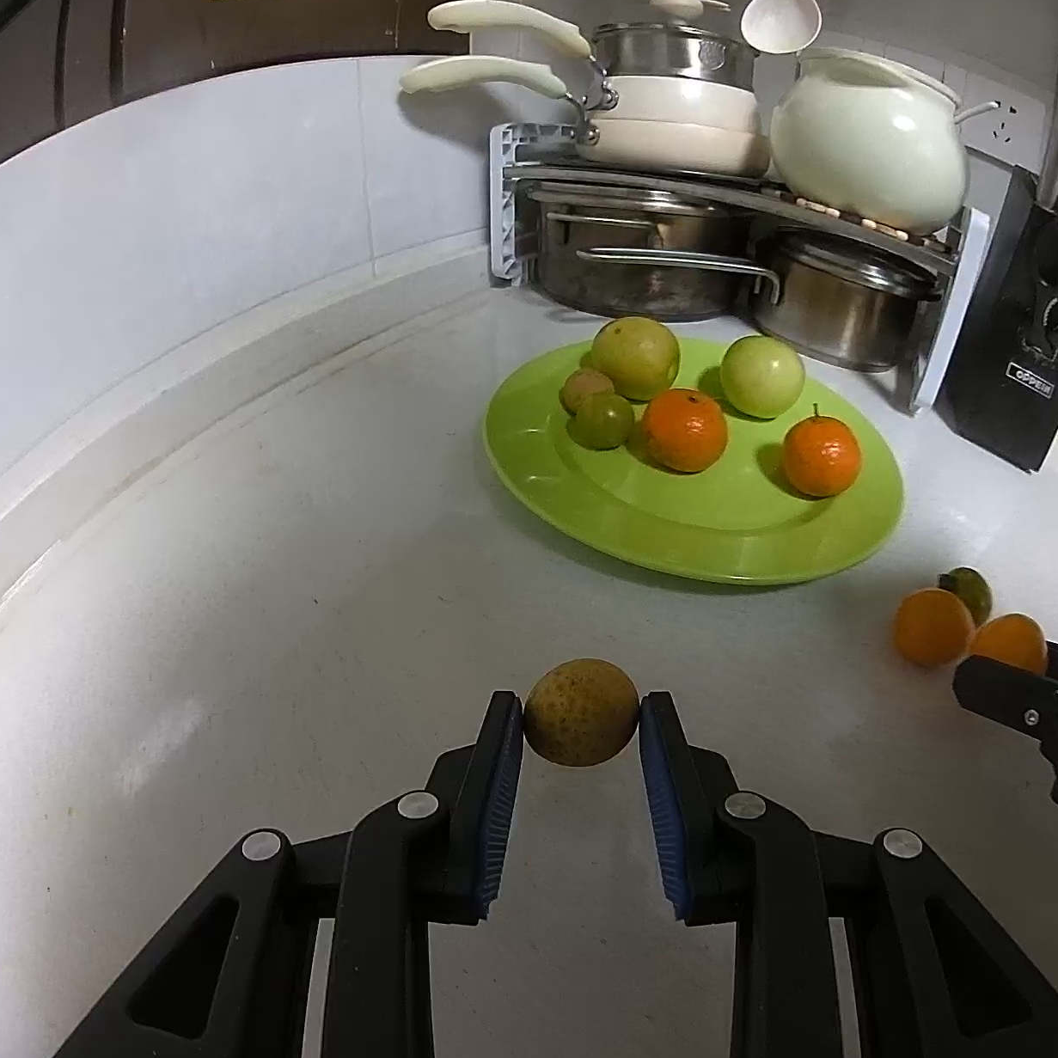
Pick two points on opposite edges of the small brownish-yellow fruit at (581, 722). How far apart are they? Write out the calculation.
True size ~ 2.5 cm
Edges: (581, 658), (581, 767)
Size in the image = 767 - 658 = 109 px
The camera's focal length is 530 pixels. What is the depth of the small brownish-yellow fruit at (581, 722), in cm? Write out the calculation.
Depth = focal length * true size / size in the image = 530 * 2.5 / 109 = 12.2 cm
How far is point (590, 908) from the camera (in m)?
0.127
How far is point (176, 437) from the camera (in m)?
0.272
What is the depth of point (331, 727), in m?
0.161
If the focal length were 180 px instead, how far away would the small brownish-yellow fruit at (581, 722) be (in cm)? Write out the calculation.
Depth = focal length * true size / size in the image = 180 * 2.5 / 109 = 4.1 cm
